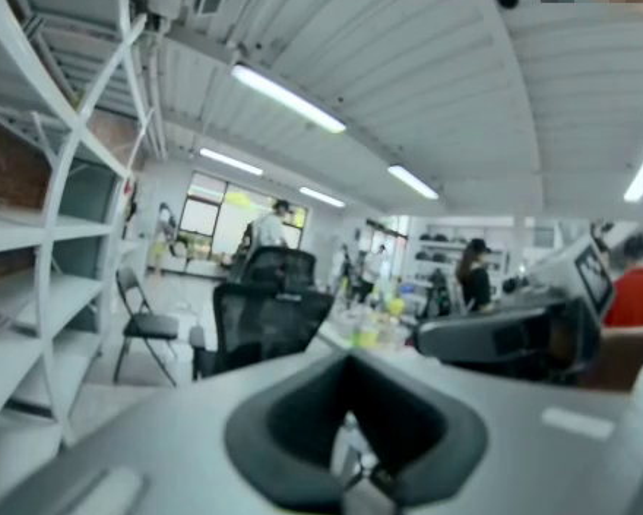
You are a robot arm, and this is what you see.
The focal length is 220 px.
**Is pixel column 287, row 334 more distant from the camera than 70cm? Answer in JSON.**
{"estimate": true}

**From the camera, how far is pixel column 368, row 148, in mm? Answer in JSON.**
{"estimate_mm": 2651}

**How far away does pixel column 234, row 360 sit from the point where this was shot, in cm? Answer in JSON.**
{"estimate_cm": 89}

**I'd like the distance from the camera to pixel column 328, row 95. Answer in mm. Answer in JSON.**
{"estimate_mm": 2052}

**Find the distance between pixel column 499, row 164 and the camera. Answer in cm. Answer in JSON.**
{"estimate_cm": 233}

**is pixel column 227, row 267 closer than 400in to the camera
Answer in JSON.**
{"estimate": true}

